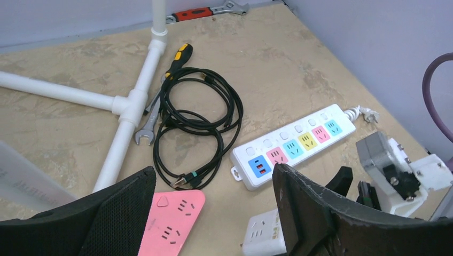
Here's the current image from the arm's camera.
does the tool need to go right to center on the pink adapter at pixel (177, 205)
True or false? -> false
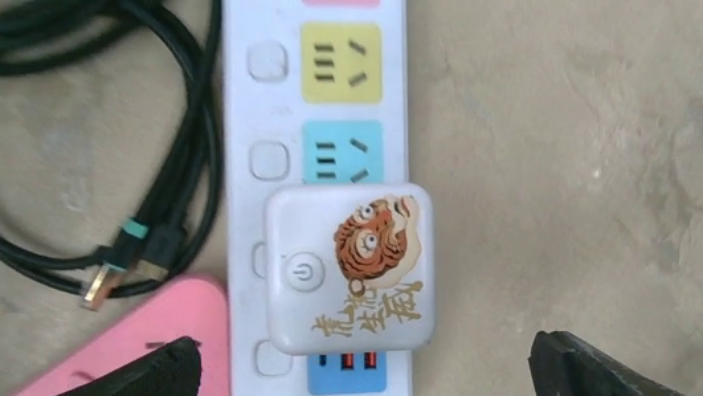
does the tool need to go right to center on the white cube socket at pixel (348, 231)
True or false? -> false
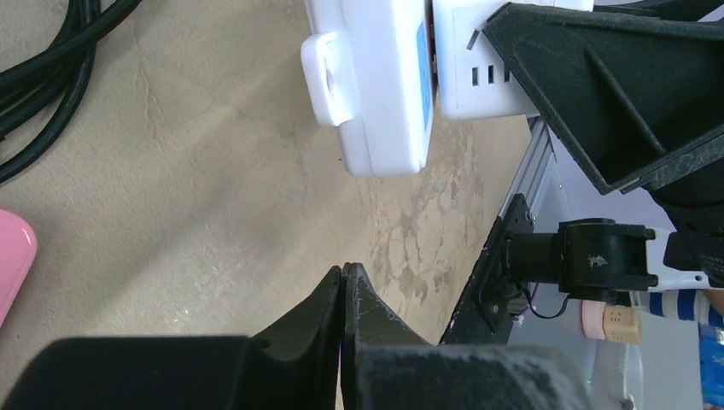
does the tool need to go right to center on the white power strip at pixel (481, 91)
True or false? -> true
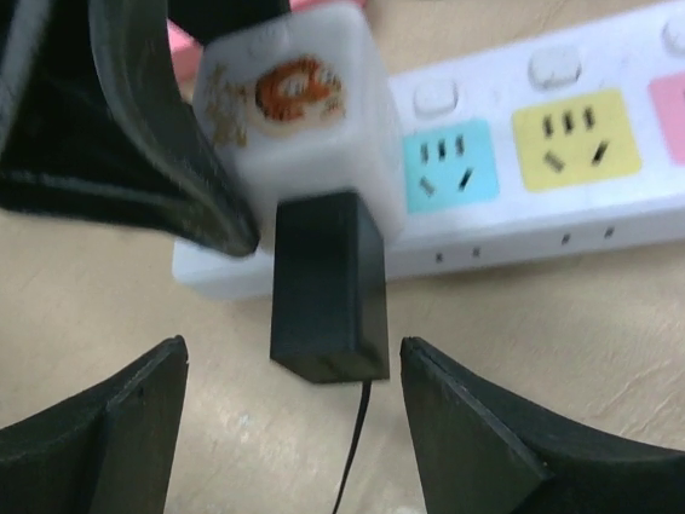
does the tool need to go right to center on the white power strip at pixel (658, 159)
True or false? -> true
